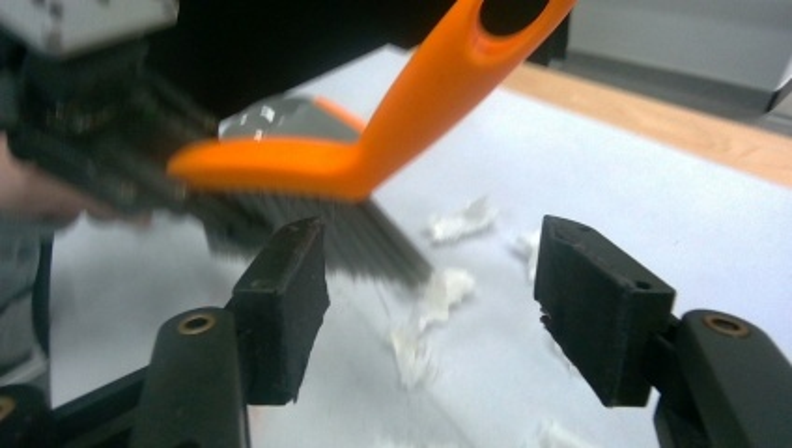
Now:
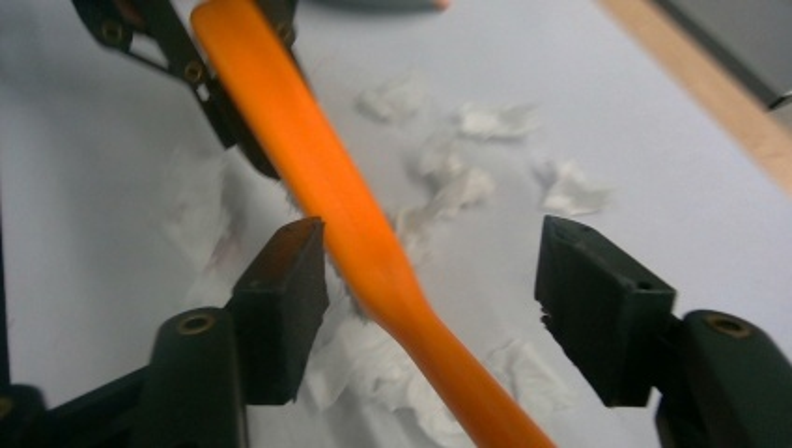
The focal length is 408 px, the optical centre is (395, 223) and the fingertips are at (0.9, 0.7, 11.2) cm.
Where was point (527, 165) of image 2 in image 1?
[504, 248]
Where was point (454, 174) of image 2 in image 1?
[430, 281]
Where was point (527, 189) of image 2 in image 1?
[511, 269]
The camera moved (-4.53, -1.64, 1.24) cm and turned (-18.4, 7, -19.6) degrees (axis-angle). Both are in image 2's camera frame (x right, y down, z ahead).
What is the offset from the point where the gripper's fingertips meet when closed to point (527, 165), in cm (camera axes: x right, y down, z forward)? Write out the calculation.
Same point in image 1: (504, 248)
Lens distortion: small
Corrected for the turn = (504, 248) rotated by (18.4, -7, 19.6) degrees = (462, 145)
Parallax in x = 462 − 527 = -65 px
Pixels from centre = 462 − 395 = 67 px
Depth = (focal length × move right − pixels from centre × move ahead) ÷ parallax = (408 × (-4.53) − 67 × 1.24) ÷ (-65) = (-1848.24 − 83.08) ÷ (-65) = -1931.32 ÷ (-65) = 29.7 cm
Right of the camera = (x − centre x) × depth ÷ focal length = (527 − 395) × 29.7 ÷ 408 = 9.6 cm
Down from the camera = (y − centre y) × depth ÷ focal length = (165 − 223) × 29.7 ÷ 408 = -4.2 cm
Offset = (right, down, depth) − fingertips = (9.6, -4.2, 29.7) − (0.9, 0.7, 11.2) = (8.7, -4.9, 18.5) cm
If I closed now, would that point be between the fingertips? no
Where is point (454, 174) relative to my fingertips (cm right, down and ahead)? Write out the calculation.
Same point in image 1: (430, 281)
Lens distortion: small
Corrected for the turn = (430, 281) rotated by (18.4, -7, 19.6) degrees = (382, 151)
Parallax in x = 382 − 454 = -72 px
Pixels from centre = 382 − 395 = -13 px
Depth = (focal length × move right − pixels from centre × move ahead) ÷ parallax = (408 × (-4.53) − (-13) × 1.24) ÷ (-72) = (-1848.24 − (-16.12)) ÷ (-72) = -1832.12 ÷ (-72) = 25.4 cm
Right of the camera = (x − centre x) × depth ÷ focal length = (454 − 395) × 25.4 ÷ 408 = 3.7 cm
Down from the camera = (y − centre y) × depth ÷ focal length = (174 − 223) × 25.4 ÷ 408 = -3.1 cm
Offset = (right, down, depth) − fingertips = (3.7, -3.1, 25.4) − (0.9, 0.7, 11.2) = (2.8, -3.8, 14.2) cm
If I closed now, would that point be between the fingertips? no
